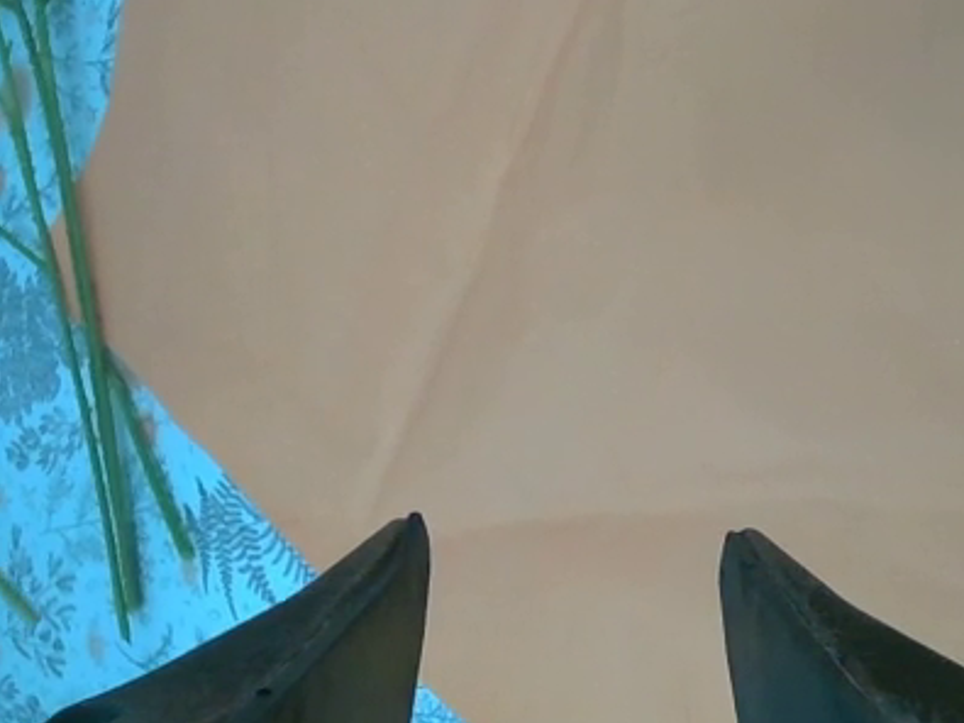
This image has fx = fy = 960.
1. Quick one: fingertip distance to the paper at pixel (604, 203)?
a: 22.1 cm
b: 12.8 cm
a
